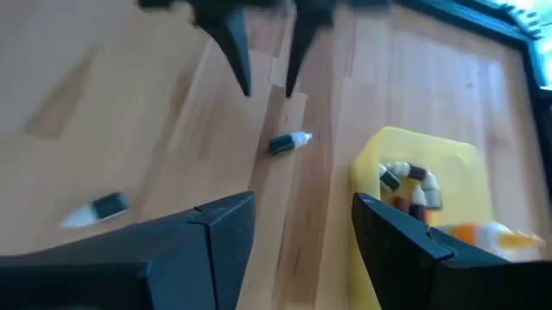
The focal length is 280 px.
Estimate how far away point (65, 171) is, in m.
0.246
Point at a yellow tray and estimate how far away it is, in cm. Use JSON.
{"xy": [447, 156], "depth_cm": 31.9}
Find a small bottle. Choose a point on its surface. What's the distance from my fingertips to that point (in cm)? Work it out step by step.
Where the fingertips would meet: at (308, 203), depth ≈ 10.9 cm
Small bottle: at (288, 142), depth ≈ 29.2 cm
Forward = object depth - fingertip depth = 29.2 - 10.9 = 18.3 cm
Right of the fingertips ≈ -0.3 cm
Down from the fingertips ≈ -3.2 cm
Distance = √(forward² + right² + down²) = √(18.3² + (-0.3)² + (-3.2)²) = 18.6 cm
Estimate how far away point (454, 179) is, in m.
0.325
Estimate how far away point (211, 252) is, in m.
0.063
